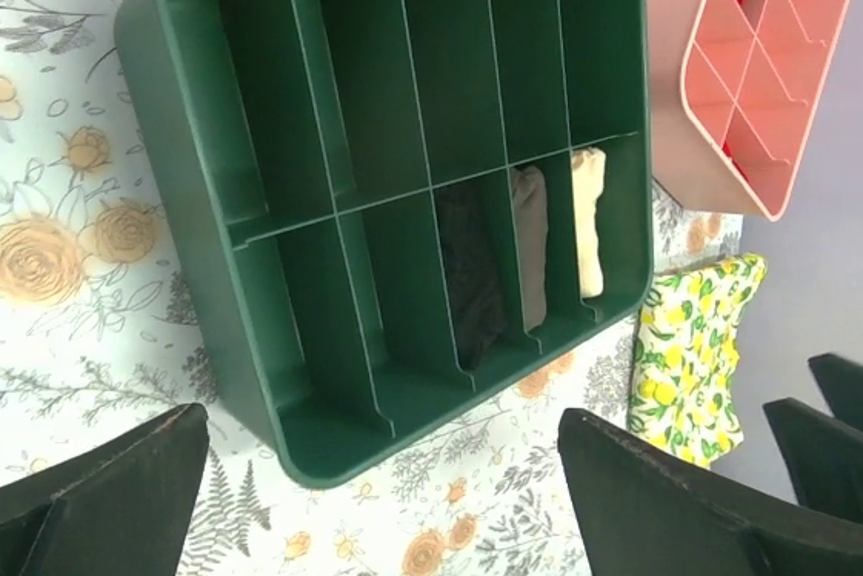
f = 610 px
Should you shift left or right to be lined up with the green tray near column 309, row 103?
Pretty sure it's left.
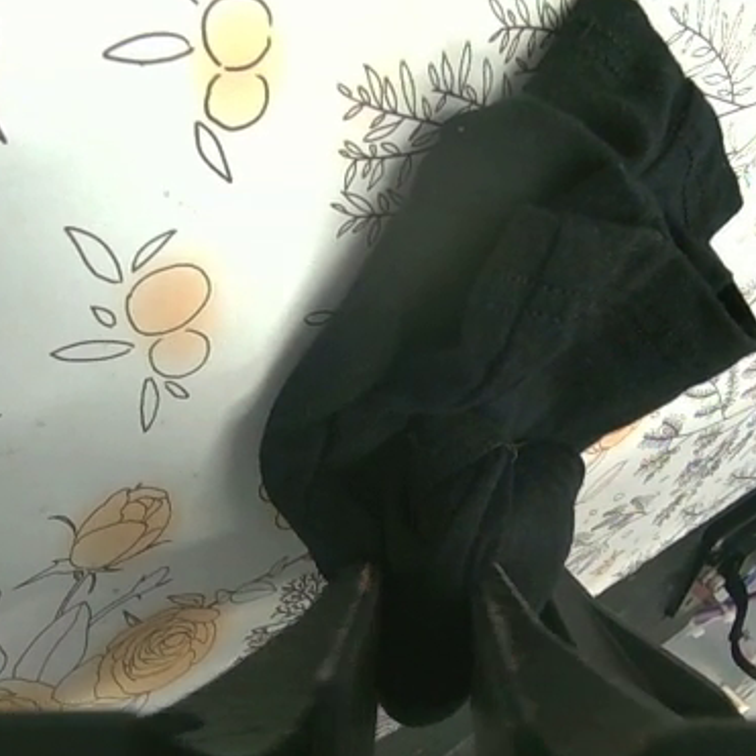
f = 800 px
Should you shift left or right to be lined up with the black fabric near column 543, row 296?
Pretty sure it's right.
